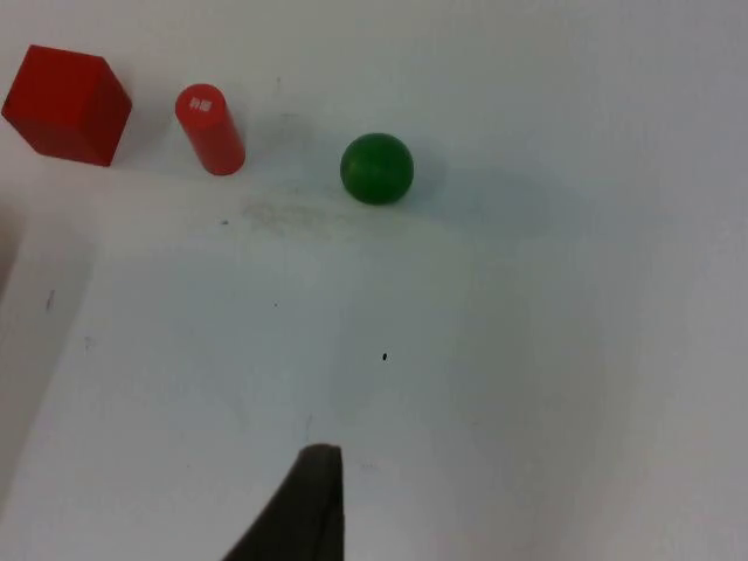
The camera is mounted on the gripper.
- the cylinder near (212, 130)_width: 3 centimetres
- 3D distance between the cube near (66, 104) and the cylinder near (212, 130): 9 centimetres
